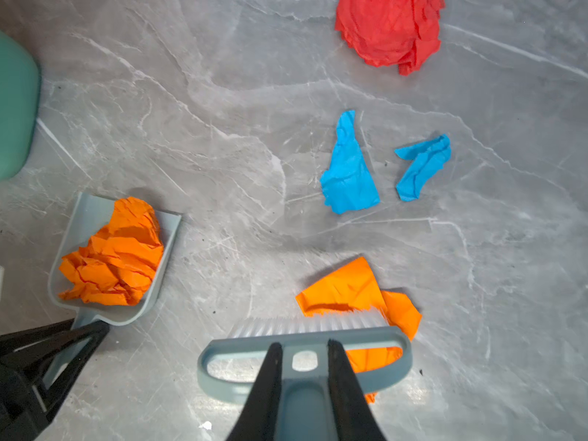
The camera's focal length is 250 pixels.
Point (343, 24) lies at roughly 254 mm from the camera.
Comparing point (506, 196) with point (113, 221), the nearer to the camera is point (506, 196).
The segment joining point (506, 196) and point (295, 344) has a length of 260 mm.
The range from the camera to point (175, 197) is 291 mm.
The depth at point (295, 344) is 91 mm.
Point (93, 380) lies at roughly 285 mm from the camera.
Measured from the camera, point (454, 294) is 233 mm away.
